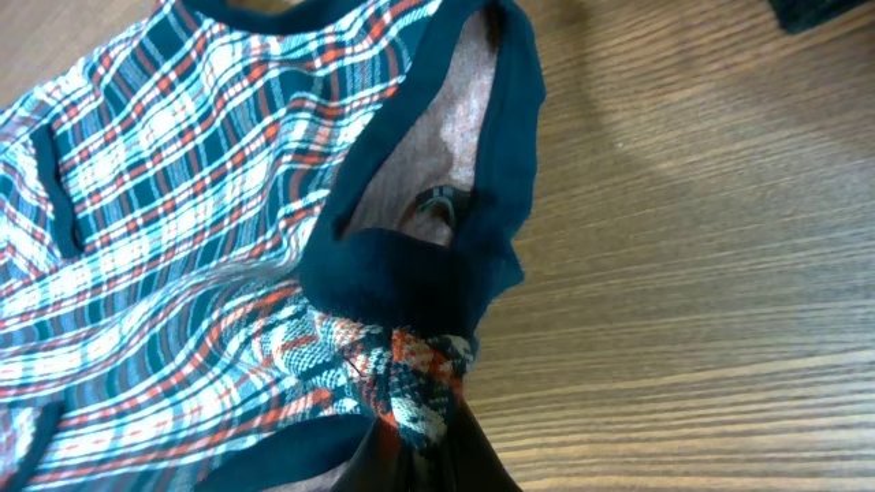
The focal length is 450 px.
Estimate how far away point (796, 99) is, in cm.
17.2
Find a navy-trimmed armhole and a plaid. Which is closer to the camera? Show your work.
Navy-trimmed armhole: pixel (41, 137), depth ≈ 34.7 cm
Plaid: pixel (174, 131), depth ≈ 29.2 cm
Compare the depths: 29.2 < 34.7
Answer: plaid
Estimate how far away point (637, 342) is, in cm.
20.6
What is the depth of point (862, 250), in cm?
16.9
